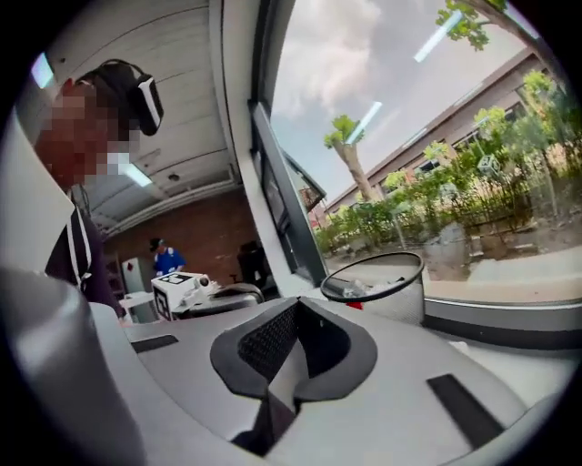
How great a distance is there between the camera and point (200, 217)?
2.566 m

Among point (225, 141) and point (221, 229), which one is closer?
point (225, 141)

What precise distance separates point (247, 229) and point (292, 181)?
6.447ft

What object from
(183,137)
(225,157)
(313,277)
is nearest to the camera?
(313,277)

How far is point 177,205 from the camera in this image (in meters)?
2.383

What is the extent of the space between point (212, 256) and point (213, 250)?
113mm

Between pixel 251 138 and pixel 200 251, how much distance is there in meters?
2.331

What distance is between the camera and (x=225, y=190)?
268.6 centimetres

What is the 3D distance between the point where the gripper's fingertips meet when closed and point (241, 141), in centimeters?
237.2

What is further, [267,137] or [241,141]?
[241,141]

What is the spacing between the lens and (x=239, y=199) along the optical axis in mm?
2817

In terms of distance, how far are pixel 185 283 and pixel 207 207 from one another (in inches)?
120.80

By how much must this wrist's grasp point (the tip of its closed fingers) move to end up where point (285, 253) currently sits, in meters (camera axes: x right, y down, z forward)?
(-0.140, 0.240, 1.743)

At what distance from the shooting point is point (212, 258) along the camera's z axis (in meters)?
2.507

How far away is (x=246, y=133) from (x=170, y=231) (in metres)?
2.556

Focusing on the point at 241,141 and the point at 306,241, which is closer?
the point at 306,241

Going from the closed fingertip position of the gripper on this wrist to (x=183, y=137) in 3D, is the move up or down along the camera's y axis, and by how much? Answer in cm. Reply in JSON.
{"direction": "up", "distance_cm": 142.7}

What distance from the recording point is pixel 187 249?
2.410m

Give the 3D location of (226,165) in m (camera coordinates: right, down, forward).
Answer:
(-1.379, -1.318, 2.384)

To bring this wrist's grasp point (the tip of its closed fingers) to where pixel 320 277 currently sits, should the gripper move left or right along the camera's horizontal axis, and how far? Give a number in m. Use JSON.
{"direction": "right", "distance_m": 0.192}

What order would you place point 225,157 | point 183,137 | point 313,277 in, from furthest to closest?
1. point 225,157
2. point 183,137
3. point 313,277

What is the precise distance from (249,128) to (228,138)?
1.266 ft

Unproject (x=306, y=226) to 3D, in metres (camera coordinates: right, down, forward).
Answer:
(0.072, -0.045, 1.071)

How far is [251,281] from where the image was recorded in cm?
206.4

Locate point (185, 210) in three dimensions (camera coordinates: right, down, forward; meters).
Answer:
(-2.438, -0.464, 2.496)

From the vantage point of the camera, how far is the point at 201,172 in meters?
2.243

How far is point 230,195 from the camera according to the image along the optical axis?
9.123ft
